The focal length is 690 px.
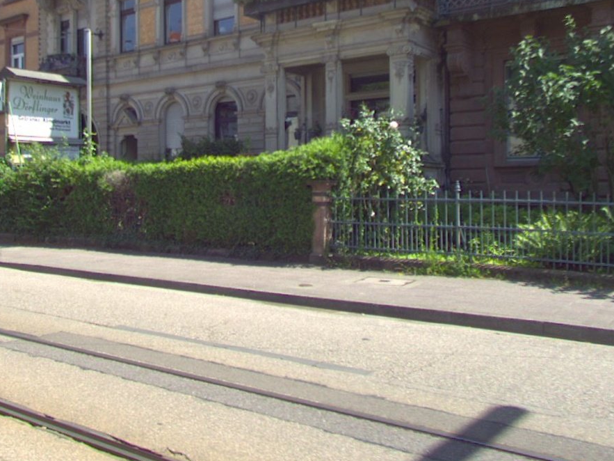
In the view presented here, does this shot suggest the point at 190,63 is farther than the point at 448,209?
Yes

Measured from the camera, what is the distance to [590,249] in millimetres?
10550

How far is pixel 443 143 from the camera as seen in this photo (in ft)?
57.7

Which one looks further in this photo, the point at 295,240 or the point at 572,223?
the point at 295,240

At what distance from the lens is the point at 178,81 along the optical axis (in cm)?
2211

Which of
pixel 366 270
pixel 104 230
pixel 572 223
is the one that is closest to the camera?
pixel 572 223

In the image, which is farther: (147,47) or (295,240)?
(147,47)

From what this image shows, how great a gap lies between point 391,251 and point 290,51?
7305mm

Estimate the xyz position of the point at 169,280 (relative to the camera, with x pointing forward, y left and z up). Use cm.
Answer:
(1099, 220, -78)

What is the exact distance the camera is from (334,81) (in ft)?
55.2

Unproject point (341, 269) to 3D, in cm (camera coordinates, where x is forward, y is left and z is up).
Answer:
(1155, -53, -61)

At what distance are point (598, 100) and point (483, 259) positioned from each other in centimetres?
401

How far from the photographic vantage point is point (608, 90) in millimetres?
11467

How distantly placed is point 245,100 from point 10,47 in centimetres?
1293

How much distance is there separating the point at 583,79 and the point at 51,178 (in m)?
11.7

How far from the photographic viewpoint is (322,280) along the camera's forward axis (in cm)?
1057

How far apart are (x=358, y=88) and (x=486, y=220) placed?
744 cm

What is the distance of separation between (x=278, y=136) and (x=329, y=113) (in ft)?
7.17

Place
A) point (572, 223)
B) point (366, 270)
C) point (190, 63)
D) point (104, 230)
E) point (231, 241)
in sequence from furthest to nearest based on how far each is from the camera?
point (190, 63) → point (104, 230) → point (231, 241) → point (366, 270) → point (572, 223)

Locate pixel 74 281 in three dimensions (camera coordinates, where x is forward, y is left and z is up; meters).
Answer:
(10.73, 3.69, -0.81)

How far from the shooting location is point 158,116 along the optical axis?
74.1ft

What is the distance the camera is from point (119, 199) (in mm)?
15460

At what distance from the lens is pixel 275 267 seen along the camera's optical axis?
1184cm
